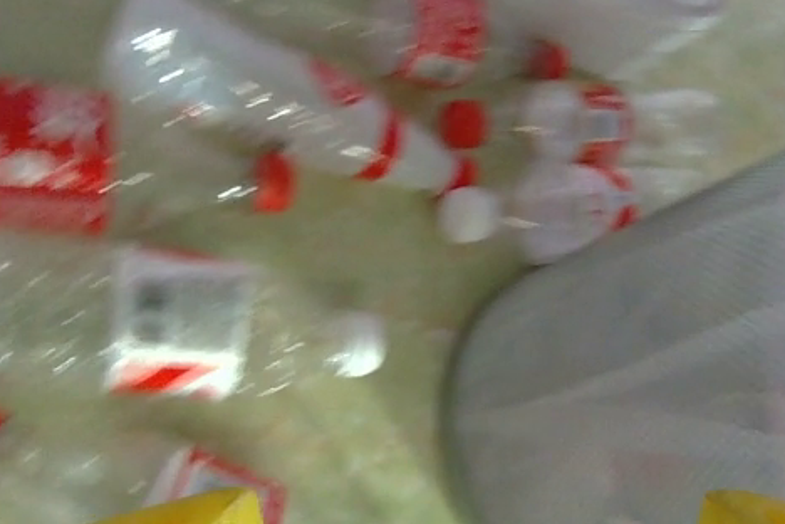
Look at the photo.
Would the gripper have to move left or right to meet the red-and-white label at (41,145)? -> Left.
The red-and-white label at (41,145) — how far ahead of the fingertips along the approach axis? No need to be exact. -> 18 cm.
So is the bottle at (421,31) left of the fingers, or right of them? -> Left.
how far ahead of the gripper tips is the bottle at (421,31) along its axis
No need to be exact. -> 33 cm.
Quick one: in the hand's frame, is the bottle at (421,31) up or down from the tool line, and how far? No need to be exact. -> 1 cm up.
